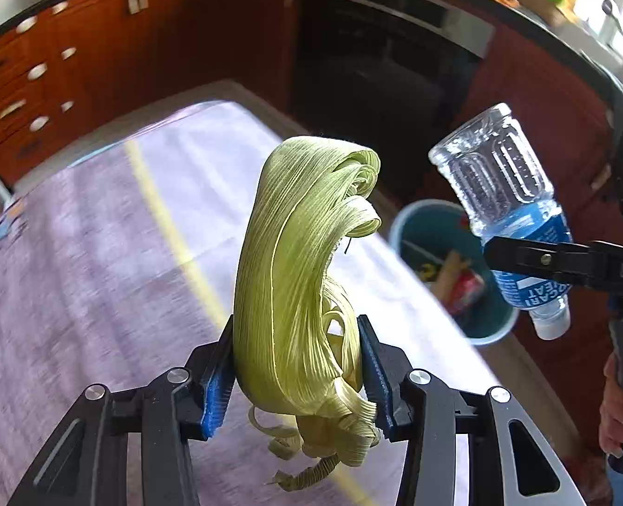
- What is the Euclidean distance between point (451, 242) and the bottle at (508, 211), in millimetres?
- 380 mm
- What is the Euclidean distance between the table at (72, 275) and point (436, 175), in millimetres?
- 787 mm
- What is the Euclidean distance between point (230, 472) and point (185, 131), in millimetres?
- 394 mm
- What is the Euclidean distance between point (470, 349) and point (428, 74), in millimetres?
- 615 mm
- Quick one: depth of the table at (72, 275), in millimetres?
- 208 mm
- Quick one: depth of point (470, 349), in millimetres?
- 239 mm
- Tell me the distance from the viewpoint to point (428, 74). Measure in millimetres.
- 544 mm
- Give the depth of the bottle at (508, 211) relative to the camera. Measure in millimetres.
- 113 mm
